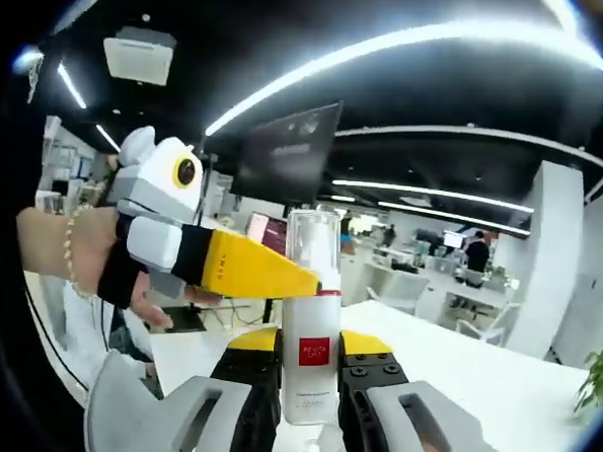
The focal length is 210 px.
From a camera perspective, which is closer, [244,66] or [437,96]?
[437,96]

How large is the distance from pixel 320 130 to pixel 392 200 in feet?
18.416

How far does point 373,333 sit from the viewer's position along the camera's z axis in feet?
2.529

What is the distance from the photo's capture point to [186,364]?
386 mm

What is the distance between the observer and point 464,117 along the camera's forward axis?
1872 millimetres

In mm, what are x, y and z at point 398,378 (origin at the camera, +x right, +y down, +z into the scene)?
(35, 56, 57)

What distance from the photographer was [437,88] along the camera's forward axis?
1665mm

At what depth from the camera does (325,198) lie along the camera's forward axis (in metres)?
6.144

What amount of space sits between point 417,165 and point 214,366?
4.445 meters

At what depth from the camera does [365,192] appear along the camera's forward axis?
5.716m

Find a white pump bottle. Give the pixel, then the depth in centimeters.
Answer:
(311, 359), 9.2 centimeters

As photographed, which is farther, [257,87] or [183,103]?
[183,103]

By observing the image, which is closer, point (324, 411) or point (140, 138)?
point (324, 411)

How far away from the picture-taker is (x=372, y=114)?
2684 millimetres

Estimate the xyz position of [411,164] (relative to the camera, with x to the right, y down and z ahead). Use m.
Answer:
(2.213, -1.257, 3.780)

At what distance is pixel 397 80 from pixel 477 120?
1194 mm

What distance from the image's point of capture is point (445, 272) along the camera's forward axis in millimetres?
3011

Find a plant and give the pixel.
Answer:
[602, 369]

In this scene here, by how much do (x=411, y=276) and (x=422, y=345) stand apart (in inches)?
44.08
